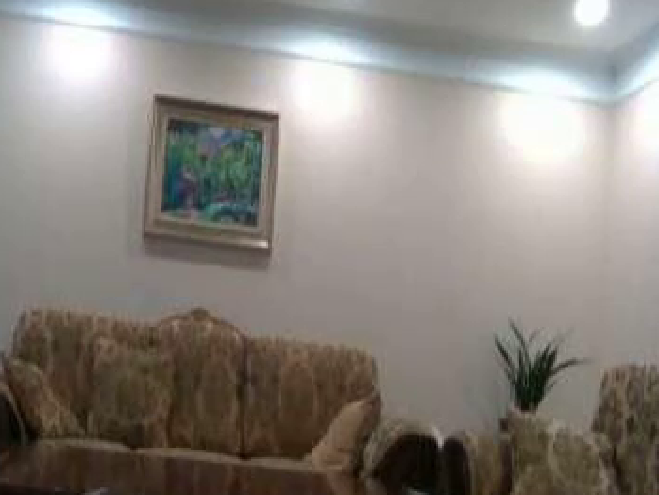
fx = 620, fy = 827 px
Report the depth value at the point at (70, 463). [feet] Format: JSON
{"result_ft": 6.1}
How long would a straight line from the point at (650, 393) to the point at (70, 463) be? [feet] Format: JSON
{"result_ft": 7.2}
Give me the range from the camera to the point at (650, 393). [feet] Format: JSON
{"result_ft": 8.5}
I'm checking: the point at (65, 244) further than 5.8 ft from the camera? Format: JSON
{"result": true}
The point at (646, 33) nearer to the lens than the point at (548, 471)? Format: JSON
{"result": false}
